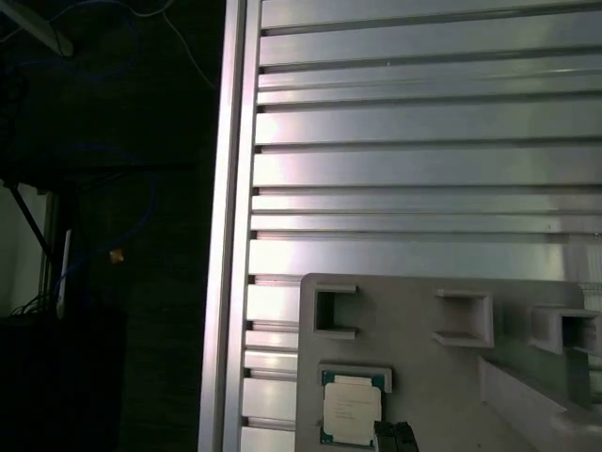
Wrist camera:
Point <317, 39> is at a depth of 13.0 inches.
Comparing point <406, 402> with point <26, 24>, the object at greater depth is point <26, 24>.
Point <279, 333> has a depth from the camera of 12.2 inches.
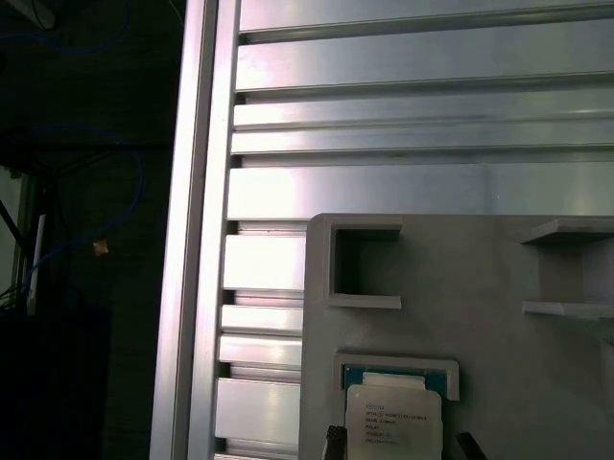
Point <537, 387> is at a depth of 7.2 inches.
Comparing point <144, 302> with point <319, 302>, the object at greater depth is point <144, 302>.
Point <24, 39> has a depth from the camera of 46.7 inches.
